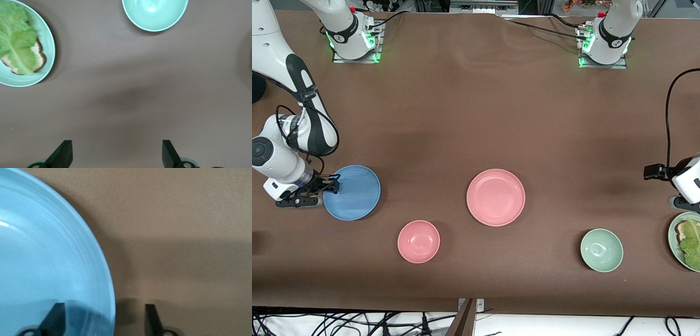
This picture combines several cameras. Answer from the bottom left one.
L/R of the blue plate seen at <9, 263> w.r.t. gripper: left
